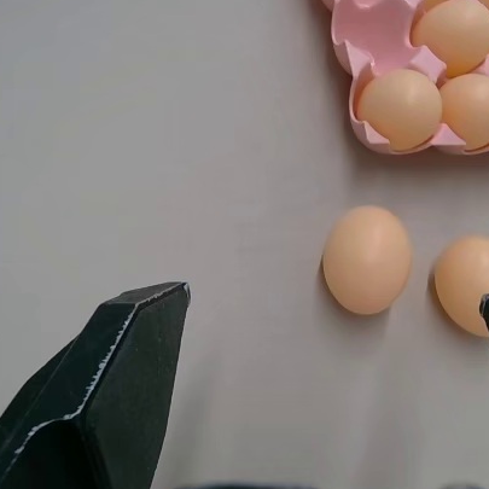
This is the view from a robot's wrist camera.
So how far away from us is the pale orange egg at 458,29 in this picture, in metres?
0.249 m
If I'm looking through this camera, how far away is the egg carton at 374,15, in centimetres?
24.2 cm
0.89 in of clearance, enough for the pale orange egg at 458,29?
No
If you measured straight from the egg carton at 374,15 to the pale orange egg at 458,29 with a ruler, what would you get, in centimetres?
4.5 cm
